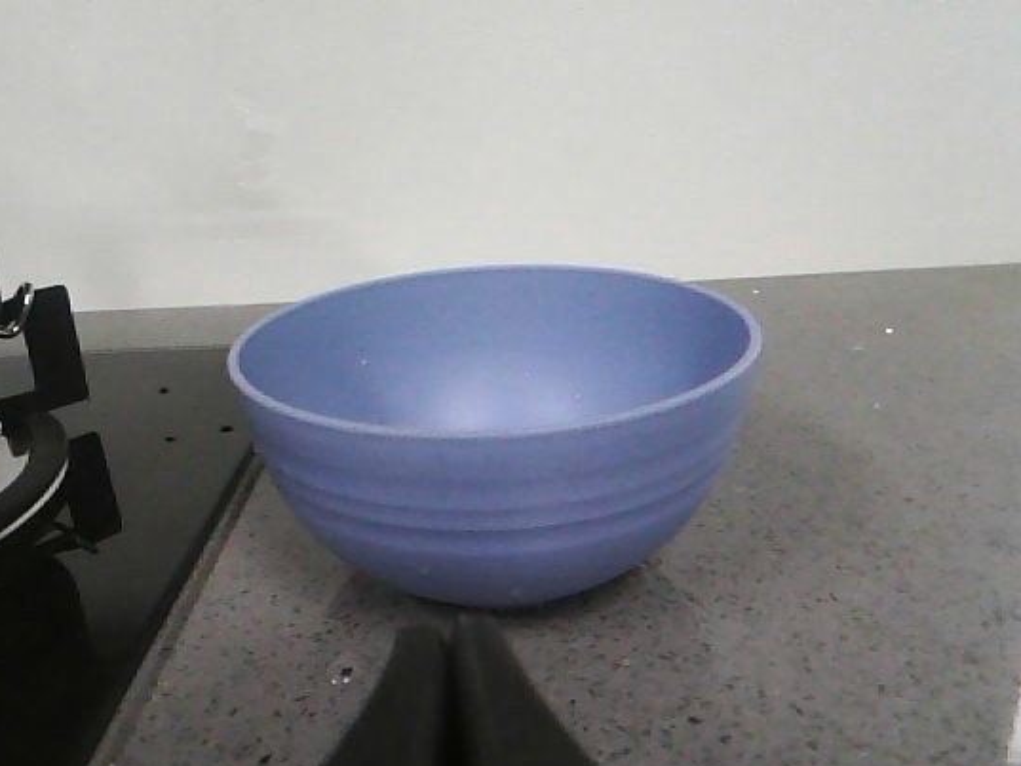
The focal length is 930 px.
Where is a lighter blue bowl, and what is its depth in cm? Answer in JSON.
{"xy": [495, 436], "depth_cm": 20.1}
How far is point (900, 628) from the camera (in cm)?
24.9
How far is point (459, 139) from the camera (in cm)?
55.3
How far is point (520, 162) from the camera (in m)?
0.560
